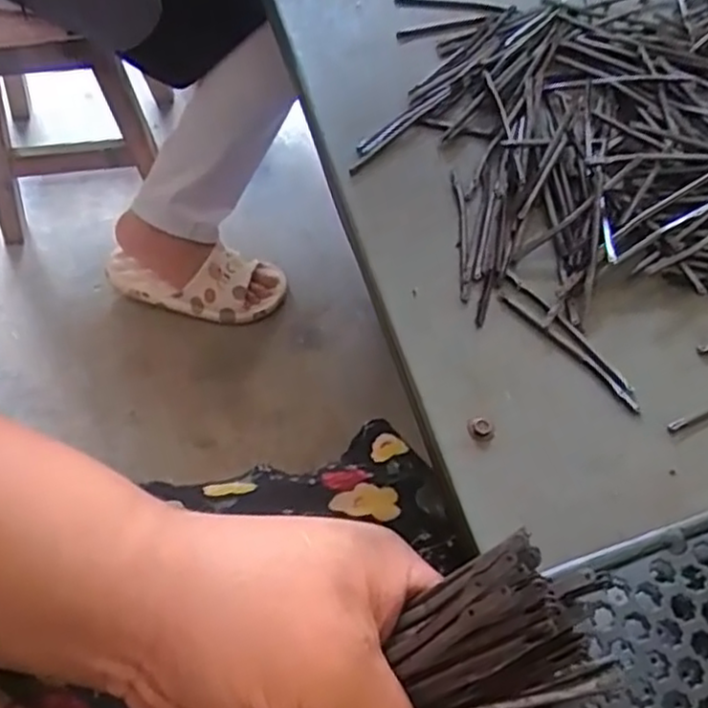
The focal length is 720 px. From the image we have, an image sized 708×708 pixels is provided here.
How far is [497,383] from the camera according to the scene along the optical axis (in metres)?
0.378

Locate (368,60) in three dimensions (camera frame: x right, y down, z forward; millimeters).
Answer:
(10, -204, 499)

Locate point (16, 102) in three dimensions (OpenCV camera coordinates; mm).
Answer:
(-524, -391, 1116)

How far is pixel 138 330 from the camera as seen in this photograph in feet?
3.223

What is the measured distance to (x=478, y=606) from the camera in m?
0.204

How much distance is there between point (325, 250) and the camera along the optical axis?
1.102m

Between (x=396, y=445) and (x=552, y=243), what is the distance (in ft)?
0.509

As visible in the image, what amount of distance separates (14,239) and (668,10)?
878 millimetres

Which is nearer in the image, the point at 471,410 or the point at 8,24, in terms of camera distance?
the point at 471,410

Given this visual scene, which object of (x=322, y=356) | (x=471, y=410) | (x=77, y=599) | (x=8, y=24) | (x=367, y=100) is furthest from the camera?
(x=322, y=356)

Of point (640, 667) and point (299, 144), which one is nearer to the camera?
point (640, 667)

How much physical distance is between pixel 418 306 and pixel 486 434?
0.283 ft

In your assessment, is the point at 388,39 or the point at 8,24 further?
the point at 8,24

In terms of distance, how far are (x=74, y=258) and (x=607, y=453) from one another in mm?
855

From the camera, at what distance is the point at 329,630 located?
0.197 metres

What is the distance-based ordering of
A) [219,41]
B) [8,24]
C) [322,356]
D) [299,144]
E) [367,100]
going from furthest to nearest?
[299,144], [322,356], [219,41], [8,24], [367,100]

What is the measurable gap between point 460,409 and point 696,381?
12.9 cm

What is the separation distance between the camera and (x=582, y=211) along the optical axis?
42.2 centimetres

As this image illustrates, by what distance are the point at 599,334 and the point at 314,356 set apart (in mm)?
588

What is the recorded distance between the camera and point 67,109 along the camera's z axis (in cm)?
118.8

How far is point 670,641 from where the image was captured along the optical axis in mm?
226

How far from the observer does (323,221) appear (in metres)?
1.117

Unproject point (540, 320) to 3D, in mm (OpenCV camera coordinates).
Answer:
(104, -19, 401)
